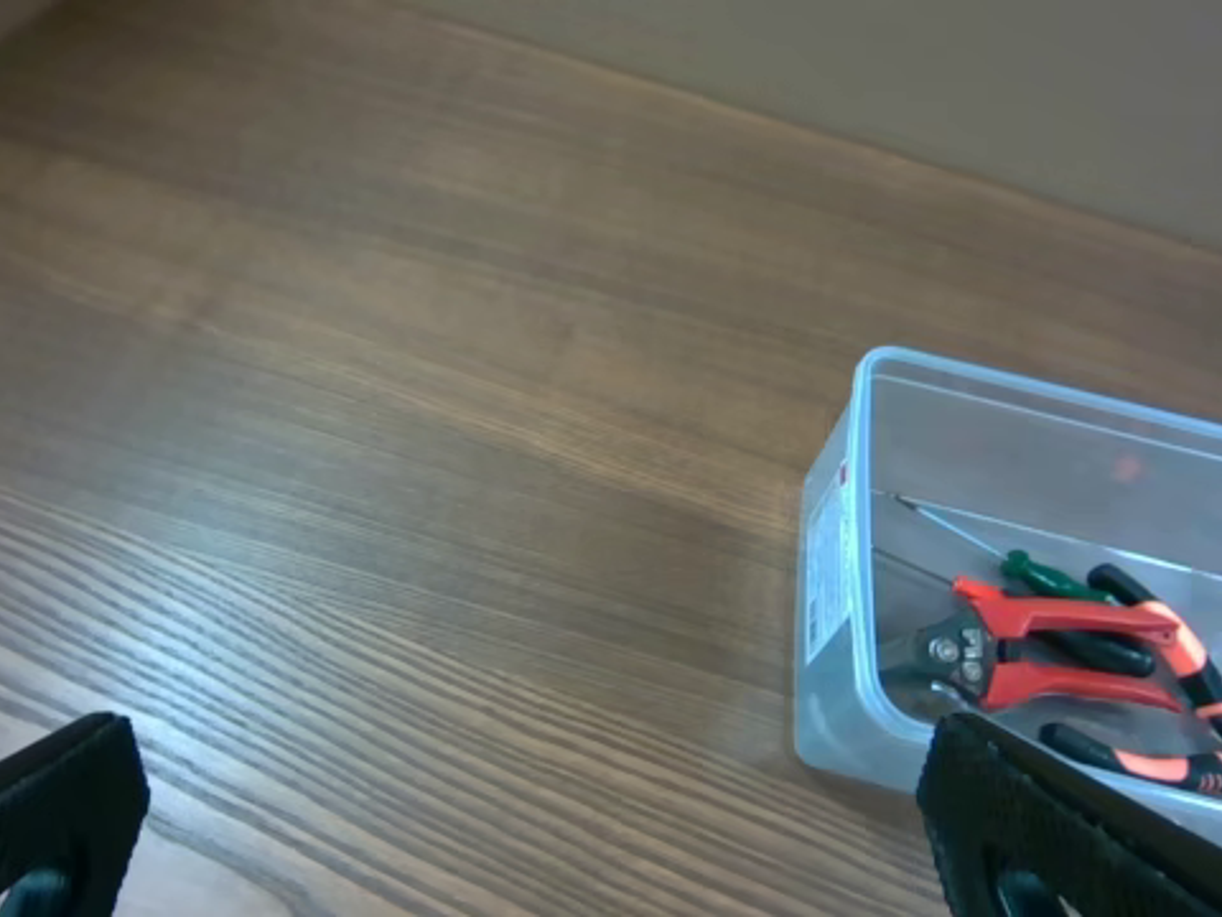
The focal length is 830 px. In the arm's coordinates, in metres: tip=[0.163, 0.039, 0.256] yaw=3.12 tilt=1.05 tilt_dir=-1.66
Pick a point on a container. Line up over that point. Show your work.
Container: pixel (1075, 475)
Going straight down, the gripper lands: below the image
Error right in the image ≈ 0.297 m
Error up in the image ≈ 0.201 m
Image right, in the arm's axes = (cos(yaw), sin(yaw)) = (cos(3.12), sin(3.12)) = (-1.000, 0.022)
Image up, in the arm's axes = (-sin(yaw), cos(yaw)) = (-0.022, -1.000)
Move = error right × image right + error up × image up = 0.297 × (-1.000, 0.022) + 0.201 × (-0.022, -1.000) = (-0.301, -0.194) m
Target = tip + move = (0.163, 0.039) + (-0.301, -0.194) = (-0.138, -0.155) m
Distance to move = √((-0.301)² + (-0.194)²) = 0.358 m
Already lined up (within 0.02 m)? 0.358 ≥ 0.02, so no
